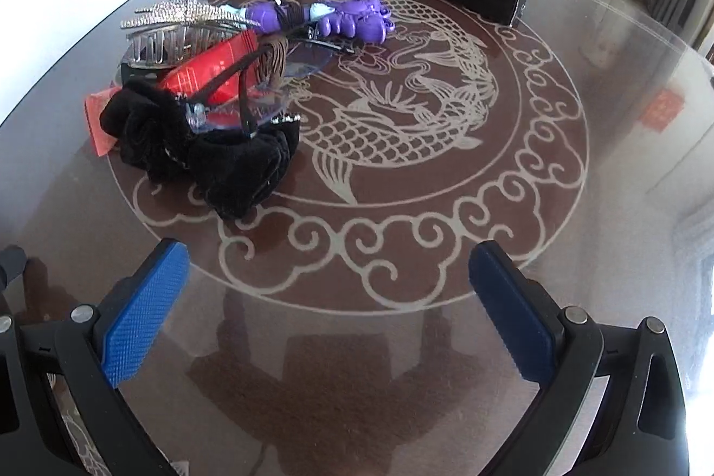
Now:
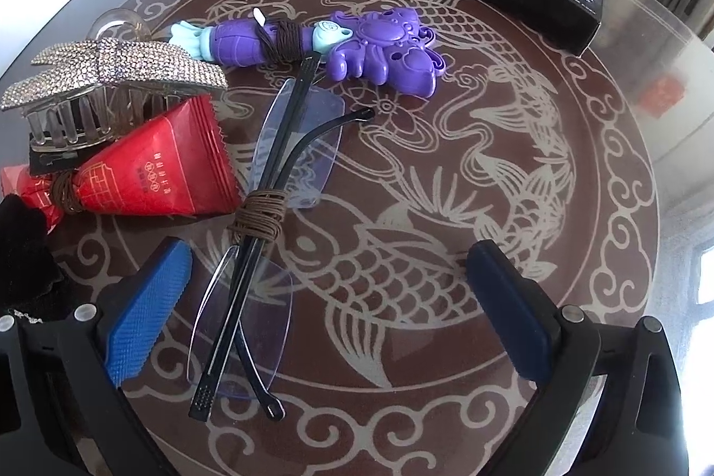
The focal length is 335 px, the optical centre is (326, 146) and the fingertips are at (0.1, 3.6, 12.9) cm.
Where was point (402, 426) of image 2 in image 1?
[367, 235]
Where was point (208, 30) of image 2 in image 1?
[244, 8]
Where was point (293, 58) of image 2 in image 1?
[298, 24]
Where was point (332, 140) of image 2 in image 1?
[320, 68]
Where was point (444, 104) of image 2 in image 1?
[396, 50]
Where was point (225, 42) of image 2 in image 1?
[256, 14]
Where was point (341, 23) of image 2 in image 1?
[328, 4]
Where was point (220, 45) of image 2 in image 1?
[252, 15]
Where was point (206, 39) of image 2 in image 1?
[244, 13]
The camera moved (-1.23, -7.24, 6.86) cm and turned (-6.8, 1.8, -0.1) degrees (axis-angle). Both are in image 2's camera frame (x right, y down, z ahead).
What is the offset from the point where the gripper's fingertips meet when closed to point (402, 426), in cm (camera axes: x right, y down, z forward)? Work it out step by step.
Match in image 1: (367, 235)
Lens distortion: too large to triangulate
Estimated depth ≈ 8.2 cm
Right of the camera ≈ 2.6 cm
Down from the camera ≈ 9.5 cm
Offset = (right, down, depth) − fingertips = (2.6, 9.5, 8.2) − (0.1, 3.6, 12.9) = (2.5, 5.9, -4.7) cm
If I closed now, would that point be between the fingertips? no
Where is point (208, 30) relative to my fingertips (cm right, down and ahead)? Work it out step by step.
Match in image 1: (244, 8)
Lens distortion: too large to triangulate
Estimated depth ≈ 14.1 cm
Right of the camera ≈ -5.4 cm
Down from the camera ≈ -5.4 cm
Offset = (right, down, depth) − fingertips = (-5.4, -5.4, 14.1) − (0.1, 3.6, 12.9) = (-5.5, -9.0, 1.2) cm
If I closed now, would that point be between the fingertips? no
